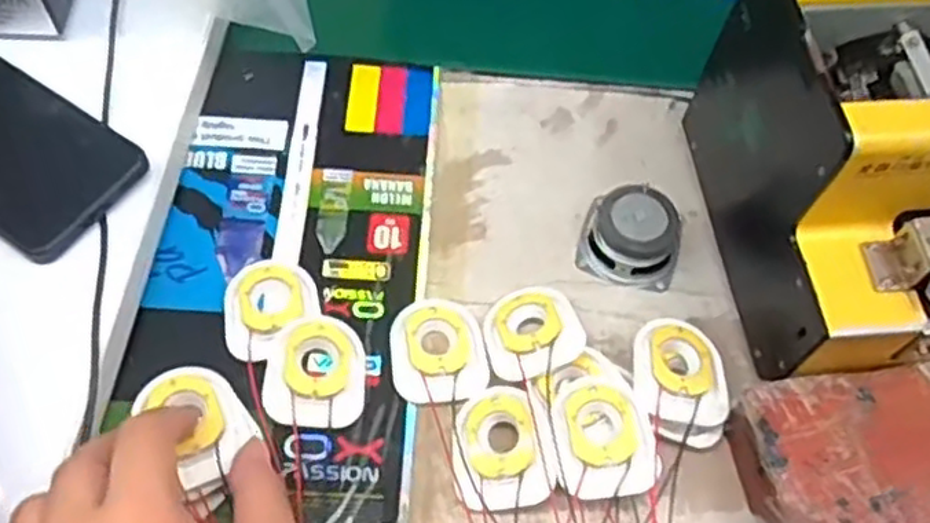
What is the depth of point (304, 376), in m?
0.414
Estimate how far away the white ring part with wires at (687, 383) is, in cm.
42.9
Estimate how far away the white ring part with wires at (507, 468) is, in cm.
40.6
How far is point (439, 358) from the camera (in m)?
0.436
